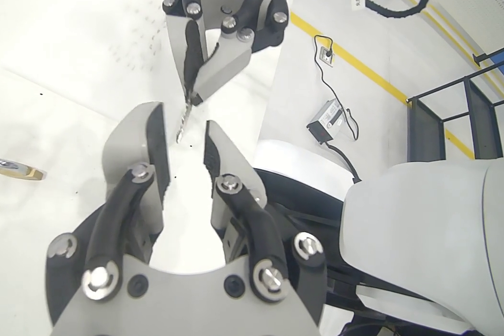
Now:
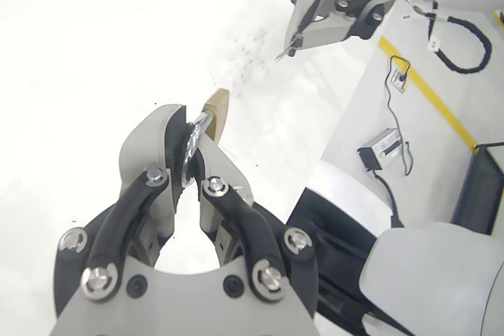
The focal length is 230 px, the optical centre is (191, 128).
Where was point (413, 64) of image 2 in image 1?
[335, 40]
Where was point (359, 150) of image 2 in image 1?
[308, 126]
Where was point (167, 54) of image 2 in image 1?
[48, 33]
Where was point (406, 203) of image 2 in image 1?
[363, 165]
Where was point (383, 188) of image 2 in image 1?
[338, 156]
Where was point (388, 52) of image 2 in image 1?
[308, 31]
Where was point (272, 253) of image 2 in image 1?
on the gripper
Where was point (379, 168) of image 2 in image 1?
[330, 138]
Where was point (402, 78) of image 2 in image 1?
[329, 54]
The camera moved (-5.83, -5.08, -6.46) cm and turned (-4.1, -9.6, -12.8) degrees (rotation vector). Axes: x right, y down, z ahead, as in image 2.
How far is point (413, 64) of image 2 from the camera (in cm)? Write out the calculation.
Same point in image 1: (335, 40)
Lens distortion: too large to triangulate
Depth ≈ 151.6 cm
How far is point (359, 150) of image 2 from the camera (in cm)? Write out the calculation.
Same point in image 1: (308, 126)
Lens distortion: too large to triangulate
Depth ≈ 126.1 cm
